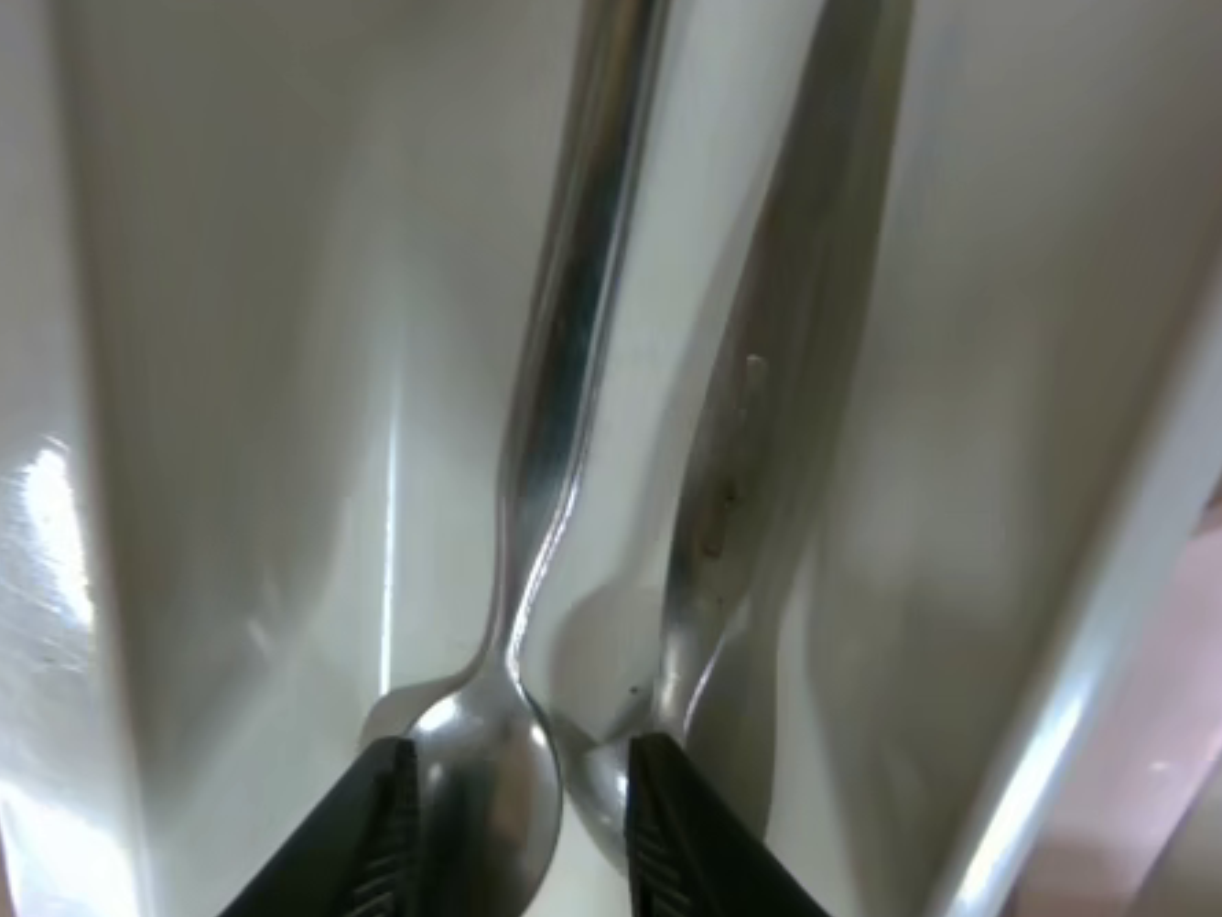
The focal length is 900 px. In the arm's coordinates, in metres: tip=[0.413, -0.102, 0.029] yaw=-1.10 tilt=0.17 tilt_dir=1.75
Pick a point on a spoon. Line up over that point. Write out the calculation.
Spoon: at (737, 479)
Spot straight below the gripper: (561, 622)
Gap right in the picture: about 0.021 m
Gap up in the picture: about 0.023 m
Picture right, in the arm's axes = (cos(yaw), sin(yaw)) = (cos(-1.10), sin(-1.10)) = (0.454, -0.891)
Picture up, in the arm's axes = (-sin(yaw), cos(yaw)) = (0.891, 0.454)
Move = gap right * picture right + gap up * picture up = 0.021 * (0.454, -0.891) + 0.023 * (0.891, 0.454) = (0.030, -0.008) m
Goal = tip + move = (0.413, -0.102) + (0.030, -0.008) = (0.443, -0.110) m
Length of the move = sqrt(0.030^2 + (-0.008)^2) = 0.031 m
Lined up already (within 0.02 m)? 0.031 >= 0.02, so no
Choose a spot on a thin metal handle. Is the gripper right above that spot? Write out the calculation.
Thin metal handle: at (611, 94)
Spot straight below the gripper: (561, 622)
Gap right in the picture: about 0.003 m
Gap up in the picture: about 0.068 m
Picture right, in the arm's axes = (cos(yaw), sin(yaw)) = (cos(-1.10), sin(-1.10)) = (0.454, -0.891)
Picture up, in the arm's axes = (-sin(yaw), cos(yaw)) = (0.891, 0.454)
Move = gap right * picture right + gap up * picture up = 0.003 * (0.454, -0.891) + 0.068 * (0.891, 0.454) = (0.062, 0.028) m
Goal = tip + move = (0.413, -0.102) + (0.062, 0.028) = (0.475, -0.074) m
Length of the move = sqrt(0.062^2 + 0.028^2) = 0.068 m
Lined up (within 0.02 m)? 0.068 >= 0.02, so no
